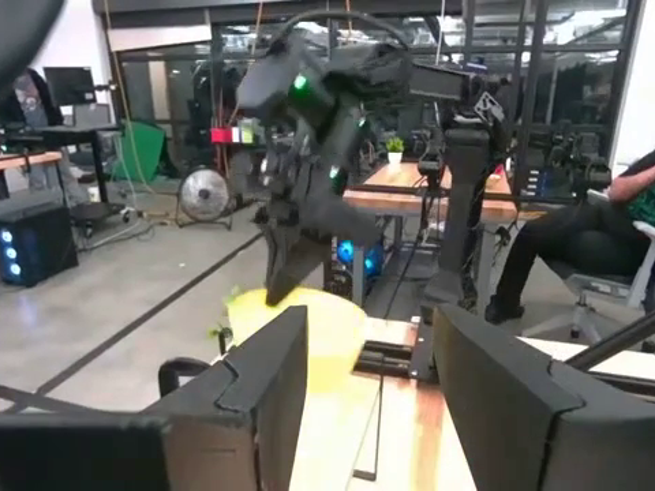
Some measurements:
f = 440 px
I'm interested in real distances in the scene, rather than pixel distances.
Between the point at (x=280, y=152) and the point at (x=549, y=453), the distance is 37 centimeters.
In camera coordinates, the point at (x=188, y=92) has a depth of 491 centimeters.
How much farther the point at (x=389, y=358) is than the point at (x=549, y=453) from the camera: 71 centimeters.
The distance from the point at (x=416, y=186) to the point at (x=188, y=92) is 369 centimeters.
Looking at the point at (x=416, y=186) and the point at (x=148, y=303), what sits nearer the lens is the point at (x=416, y=186).
